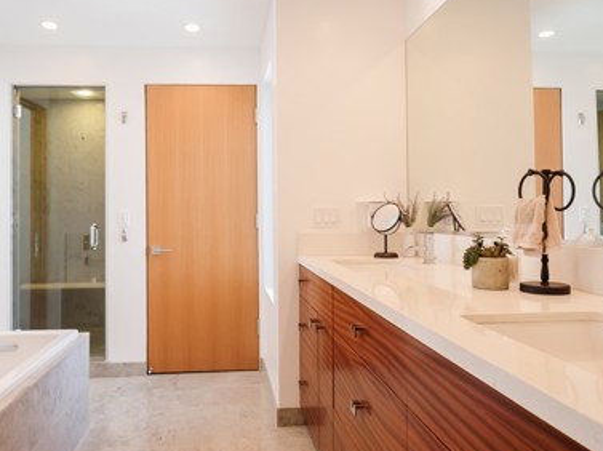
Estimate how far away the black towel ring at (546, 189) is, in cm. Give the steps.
Endpoints: (517, 190), (576, 190)
Real size ≈ 18.0 cm
Size in pixels = 576 − 517 = 59 px
Focal length ≈ 470 px
Depth = focal length × real size / size in pixels = 470 × 18.0 / 59 = 143.4 cm
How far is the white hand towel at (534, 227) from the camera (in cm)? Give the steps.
Endpoints: (537, 195), (537, 253)
Real size ≈ 17.6 cm
Size in pixels = 253 − 195 = 58 px
Depth = focal length × real size / size in pixels = 470 × 17.6 / 58 = 142.6 cm
